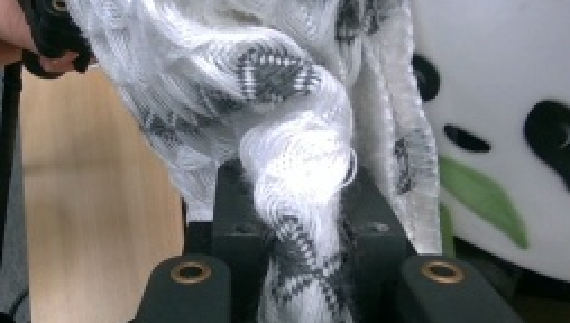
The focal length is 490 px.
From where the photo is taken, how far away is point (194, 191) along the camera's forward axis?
0.386ft

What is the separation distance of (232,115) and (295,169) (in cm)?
1.6

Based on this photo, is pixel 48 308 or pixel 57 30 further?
pixel 48 308

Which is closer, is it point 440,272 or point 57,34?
point 440,272

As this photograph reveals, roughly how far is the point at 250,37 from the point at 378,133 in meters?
0.034

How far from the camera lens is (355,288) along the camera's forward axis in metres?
0.081

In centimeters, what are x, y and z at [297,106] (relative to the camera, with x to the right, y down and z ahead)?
(0.2, -1.0, 8.6)

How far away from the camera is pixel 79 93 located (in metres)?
0.405

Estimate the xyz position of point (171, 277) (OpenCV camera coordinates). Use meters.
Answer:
(-0.017, 0.017, 0.070)

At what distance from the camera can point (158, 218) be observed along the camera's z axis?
1.148 ft

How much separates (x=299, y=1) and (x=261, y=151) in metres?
0.027

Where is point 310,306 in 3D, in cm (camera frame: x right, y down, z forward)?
(0.4, 2.3, 7.9)

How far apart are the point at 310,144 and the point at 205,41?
0.082ft

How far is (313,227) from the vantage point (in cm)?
8.0

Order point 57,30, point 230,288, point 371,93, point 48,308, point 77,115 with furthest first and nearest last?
point 77,115, point 48,308, point 57,30, point 371,93, point 230,288

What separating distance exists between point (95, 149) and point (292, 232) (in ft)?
1.107

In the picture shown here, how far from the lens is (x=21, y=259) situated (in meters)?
1.020

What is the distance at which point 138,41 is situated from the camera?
85 millimetres

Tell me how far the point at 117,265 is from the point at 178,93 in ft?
0.920

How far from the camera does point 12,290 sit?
991 millimetres

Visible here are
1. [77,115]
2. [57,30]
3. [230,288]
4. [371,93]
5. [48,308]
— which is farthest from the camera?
[77,115]

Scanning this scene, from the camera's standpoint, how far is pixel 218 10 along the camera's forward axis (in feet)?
0.270

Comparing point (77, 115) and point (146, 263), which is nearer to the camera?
point (146, 263)
